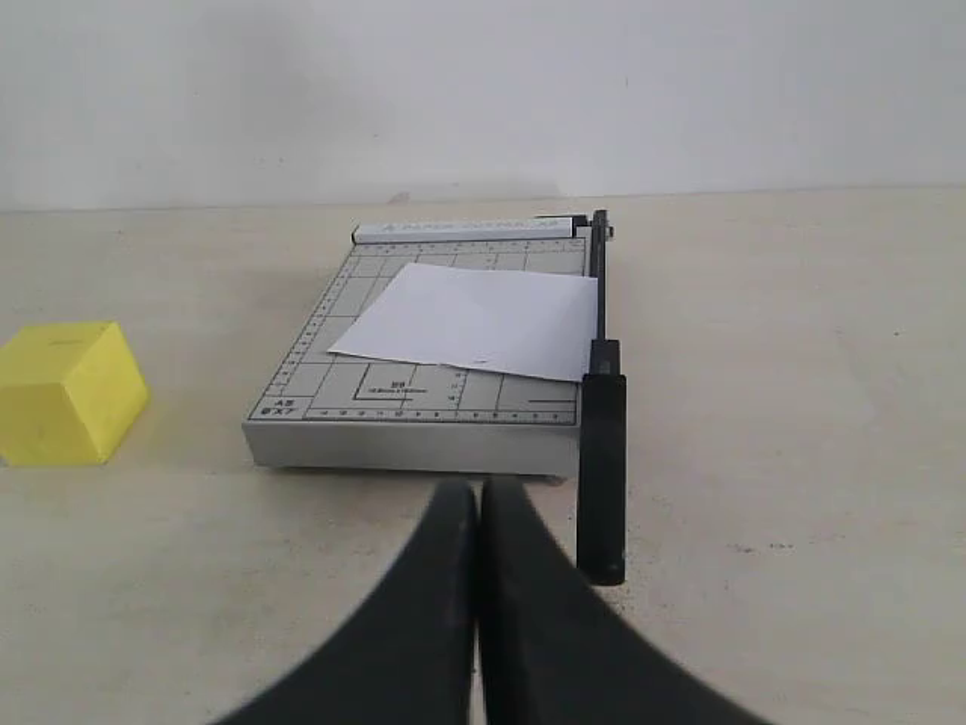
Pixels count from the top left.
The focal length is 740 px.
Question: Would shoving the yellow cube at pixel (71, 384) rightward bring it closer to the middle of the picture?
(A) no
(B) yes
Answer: B

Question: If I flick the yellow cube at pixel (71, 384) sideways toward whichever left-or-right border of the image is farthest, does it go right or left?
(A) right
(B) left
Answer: A

